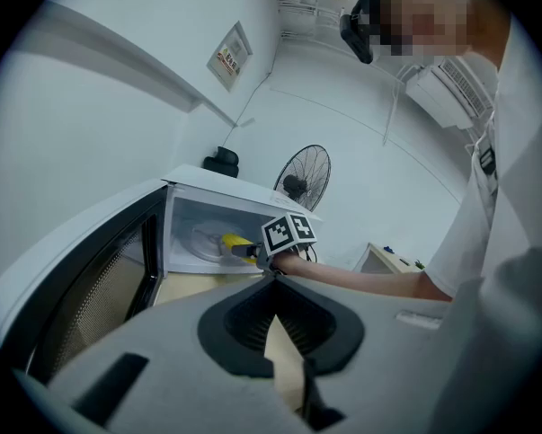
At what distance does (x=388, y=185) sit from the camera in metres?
1.42

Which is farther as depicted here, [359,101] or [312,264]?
[359,101]

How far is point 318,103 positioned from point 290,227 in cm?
181.8

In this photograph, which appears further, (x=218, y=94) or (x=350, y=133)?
(x=350, y=133)

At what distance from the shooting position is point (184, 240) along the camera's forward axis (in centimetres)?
38.4

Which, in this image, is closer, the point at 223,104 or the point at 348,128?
the point at 223,104

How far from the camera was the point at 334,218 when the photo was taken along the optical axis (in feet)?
5.40

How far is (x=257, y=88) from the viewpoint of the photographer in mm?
1312

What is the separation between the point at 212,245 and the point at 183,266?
0.12m

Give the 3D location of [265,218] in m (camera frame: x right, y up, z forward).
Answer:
(-0.019, -0.006, 0.478)

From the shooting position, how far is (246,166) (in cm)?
161.1

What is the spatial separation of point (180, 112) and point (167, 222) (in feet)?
3.70

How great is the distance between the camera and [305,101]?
4.284 feet

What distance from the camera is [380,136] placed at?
1.27m

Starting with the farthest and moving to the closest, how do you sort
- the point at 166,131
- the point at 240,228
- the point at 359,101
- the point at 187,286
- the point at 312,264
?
the point at 359,101 → the point at 166,131 → the point at 240,228 → the point at 187,286 → the point at 312,264

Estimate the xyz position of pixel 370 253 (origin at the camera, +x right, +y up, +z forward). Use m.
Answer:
(1.429, -0.543, 1.668)

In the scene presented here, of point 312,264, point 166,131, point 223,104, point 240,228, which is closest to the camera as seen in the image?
point 312,264

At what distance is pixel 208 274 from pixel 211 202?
230 mm

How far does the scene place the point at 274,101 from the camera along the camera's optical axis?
1353 mm

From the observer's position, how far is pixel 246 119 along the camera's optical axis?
1443mm

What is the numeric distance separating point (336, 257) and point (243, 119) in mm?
2237

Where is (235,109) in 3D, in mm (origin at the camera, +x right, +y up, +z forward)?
(-385, 1170, 1208)

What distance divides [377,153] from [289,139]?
3.676 ft
